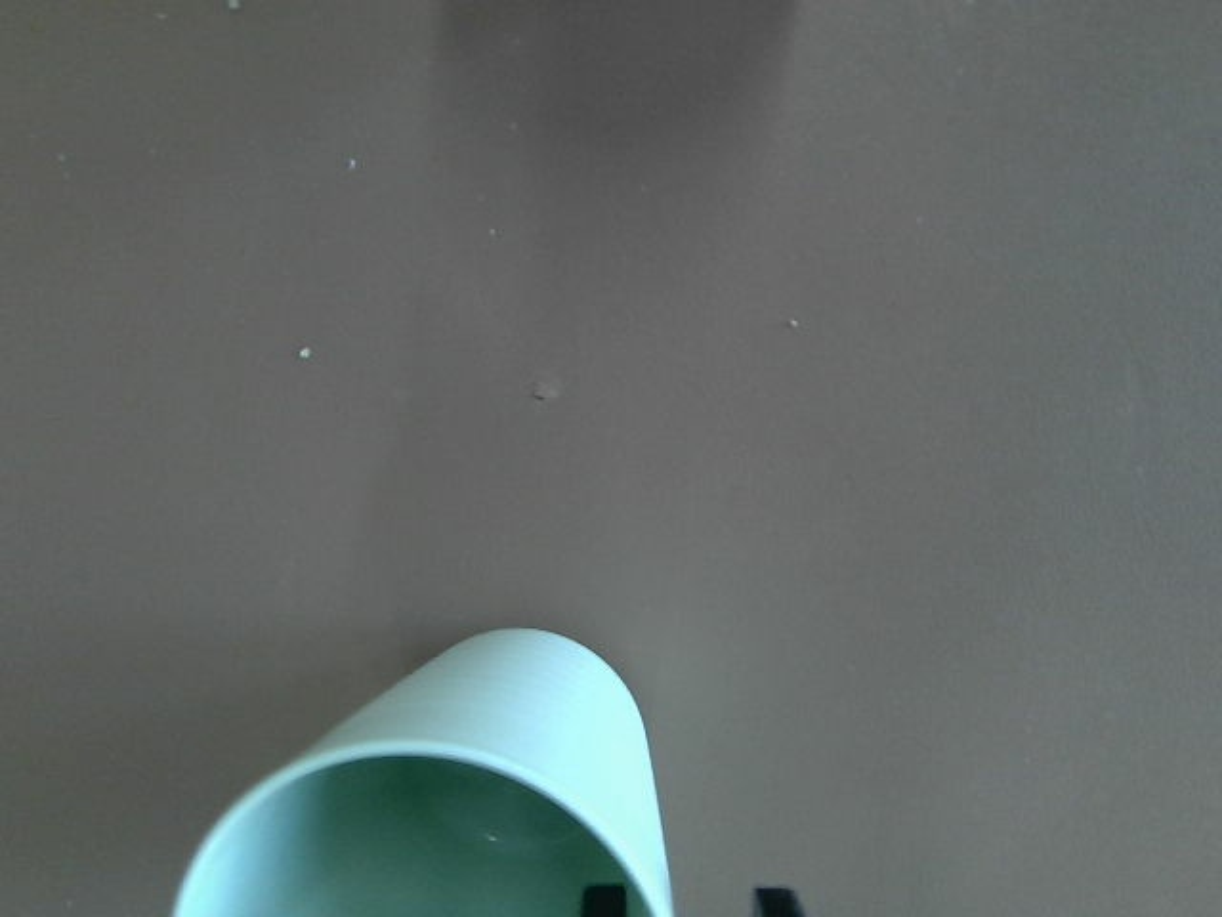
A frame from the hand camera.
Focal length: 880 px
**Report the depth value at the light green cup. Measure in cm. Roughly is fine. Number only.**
16

